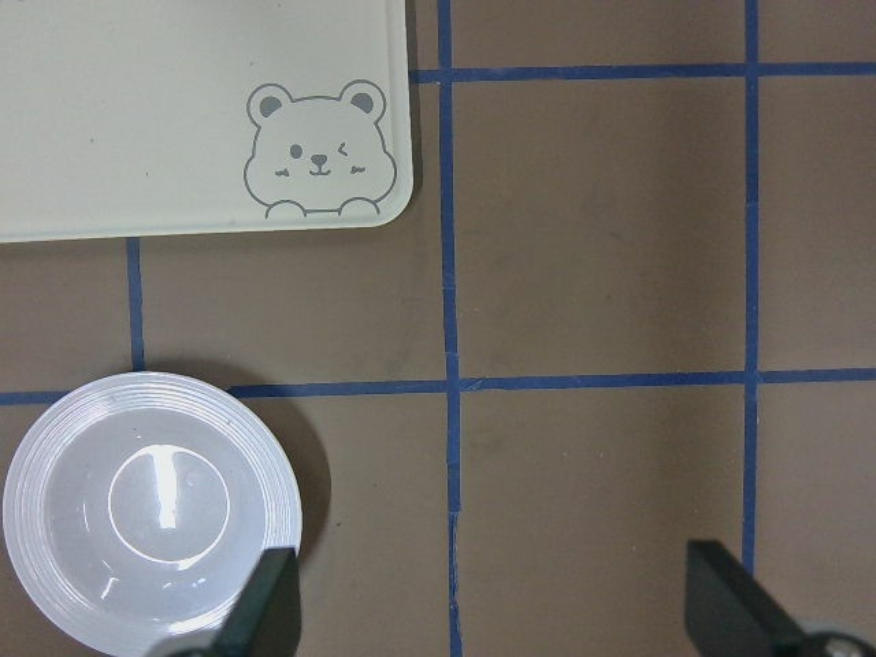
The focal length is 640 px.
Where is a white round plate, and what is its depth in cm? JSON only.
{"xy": [151, 492], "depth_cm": 50.4}
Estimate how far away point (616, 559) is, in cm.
51.8
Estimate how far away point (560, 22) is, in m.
0.485
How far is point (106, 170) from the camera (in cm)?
48.5
